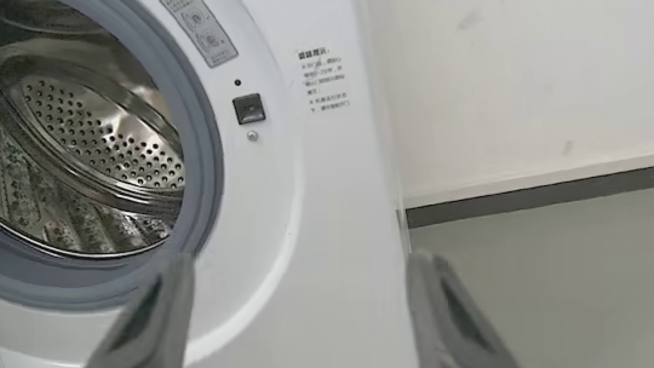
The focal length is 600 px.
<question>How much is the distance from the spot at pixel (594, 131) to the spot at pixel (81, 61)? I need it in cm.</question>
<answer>84</answer>
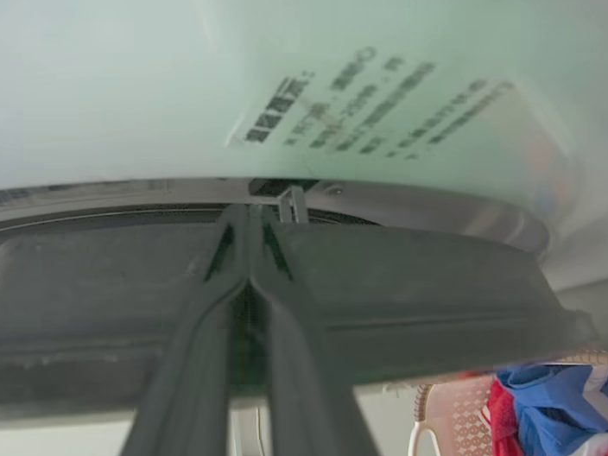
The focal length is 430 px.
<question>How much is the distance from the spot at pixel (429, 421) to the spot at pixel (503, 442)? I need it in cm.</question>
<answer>8</answer>
